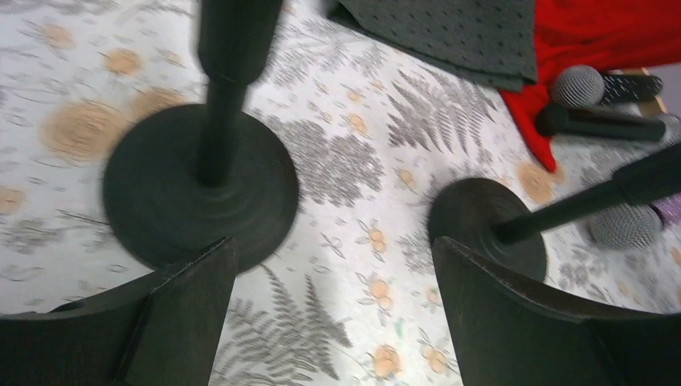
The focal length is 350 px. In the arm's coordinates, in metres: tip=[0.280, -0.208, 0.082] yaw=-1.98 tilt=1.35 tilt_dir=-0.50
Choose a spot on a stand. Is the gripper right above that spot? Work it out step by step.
Stand: pixel (199, 186)
Spot straight below the gripper: (291, 276)
Offset right in the image ≈ -0.060 m
Offset up in the image ≈ 0.040 m
Image right, in the arm's axes = (cos(yaw), sin(yaw)) = (cos(-1.98), sin(-1.98)) = (-0.398, -0.917)
Image up, in the arm's axes = (-sin(yaw), cos(yaw)) = (0.917, -0.398)
Move = offset right * image right + offset up * image up = -0.060 * (-0.398, -0.917) + 0.040 * (0.917, -0.398) = (0.061, 0.039) m
Target = tip + move = (0.280, -0.208) + (0.061, 0.039) = (0.341, -0.169) m
Length of the move = sqrt(0.061^2 + 0.039^2) = 0.072 m
Lined up (within 0.02 m)? 0.072 >= 0.02, so no
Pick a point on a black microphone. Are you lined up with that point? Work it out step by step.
Black microphone: pixel (601, 124)
Spot straight below the gripper: (291, 276)
Offset right in the image ≈ 0.316 m
Offset up in the image ≈ 0.184 m
Image right, in the arm's axes = (cos(yaw), sin(yaw)) = (cos(-1.98), sin(-1.98)) = (-0.398, -0.917)
Image up, in the arm's axes = (-sin(yaw), cos(yaw)) = (0.917, -0.398)
Move = offset right * image right + offset up * image up = 0.316 * (-0.398, -0.917) + 0.184 * (0.917, -0.398) = (0.043, -0.363) m
Target = tip + move = (0.280, -0.208) + (0.043, -0.363) = (0.323, -0.571) m
Length of the move = sqrt(0.043^2 + (-0.363)^2) = 0.366 m
Lined up (within 0.02 m)? 0.366 >= 0.02, so no
